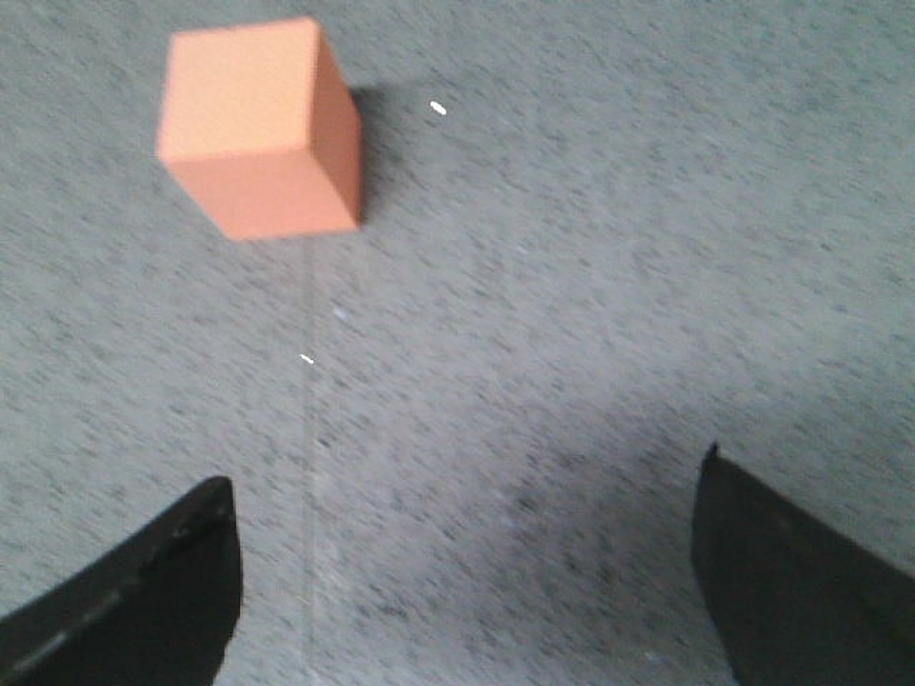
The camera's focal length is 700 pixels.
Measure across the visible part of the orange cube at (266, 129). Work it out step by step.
Actual span ≈ 8.8 cm
Edge pixels: (157, 140), (359, 120)
Span in the image = √((359 - 157)² + (140 - 120)²) = 203 px
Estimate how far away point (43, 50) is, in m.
0.390
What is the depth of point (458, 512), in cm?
26.6
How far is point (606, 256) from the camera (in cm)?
29.8
